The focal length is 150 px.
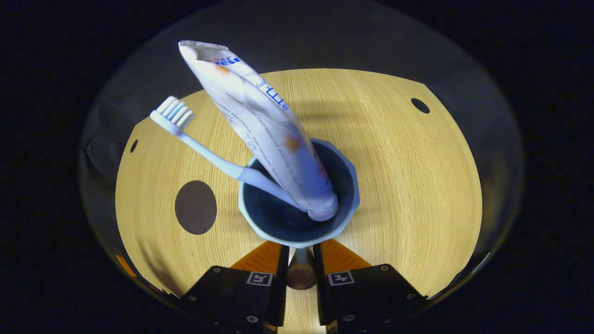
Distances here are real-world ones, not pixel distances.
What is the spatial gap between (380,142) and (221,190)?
27.1 centimetres

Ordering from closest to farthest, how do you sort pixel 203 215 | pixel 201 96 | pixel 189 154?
1. pixel 203 215
2. pixel 189 154
3. pixel 201 96

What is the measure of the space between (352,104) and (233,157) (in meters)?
0.240

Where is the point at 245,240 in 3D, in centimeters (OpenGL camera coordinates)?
(-7.6, -11.6, -18.5)

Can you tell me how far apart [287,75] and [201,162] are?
0.974 ft

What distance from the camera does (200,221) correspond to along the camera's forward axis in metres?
0.199

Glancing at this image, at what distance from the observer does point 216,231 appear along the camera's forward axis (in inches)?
7.55

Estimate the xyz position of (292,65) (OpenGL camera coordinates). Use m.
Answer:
(-0.013, 0.306, -0.290)

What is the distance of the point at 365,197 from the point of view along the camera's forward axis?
0.186 metres

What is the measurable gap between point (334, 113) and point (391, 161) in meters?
0.131

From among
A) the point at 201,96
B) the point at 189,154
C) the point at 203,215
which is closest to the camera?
the point at 203,215

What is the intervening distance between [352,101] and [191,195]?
360mm

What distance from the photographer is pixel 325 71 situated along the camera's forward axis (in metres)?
0.292

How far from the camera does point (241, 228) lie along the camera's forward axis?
0.628 feet

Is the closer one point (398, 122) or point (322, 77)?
point (398, 122)

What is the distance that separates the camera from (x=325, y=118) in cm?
23.1

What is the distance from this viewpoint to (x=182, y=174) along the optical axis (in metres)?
0.232

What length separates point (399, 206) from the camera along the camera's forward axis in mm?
176

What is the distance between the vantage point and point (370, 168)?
0.196 meters

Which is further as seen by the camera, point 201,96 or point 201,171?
point 201,96

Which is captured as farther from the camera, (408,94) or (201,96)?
(201,96)

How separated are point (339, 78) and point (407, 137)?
212 mm

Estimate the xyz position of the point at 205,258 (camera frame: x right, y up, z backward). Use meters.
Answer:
(-0.158, -0.169, -0.175)
